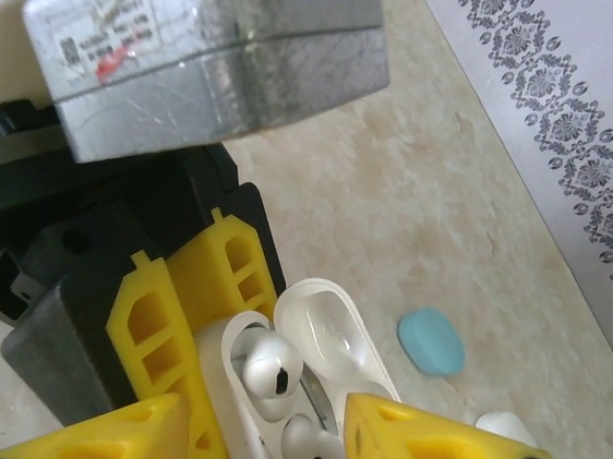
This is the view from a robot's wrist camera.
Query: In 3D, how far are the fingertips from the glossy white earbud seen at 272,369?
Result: About 1.4 cm
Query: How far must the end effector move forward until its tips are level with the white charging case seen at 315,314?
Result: About 2.8 cm
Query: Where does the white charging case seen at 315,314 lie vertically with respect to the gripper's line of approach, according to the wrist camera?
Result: 0.7 cm up
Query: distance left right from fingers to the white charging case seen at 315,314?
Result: 1.3 cm to the right
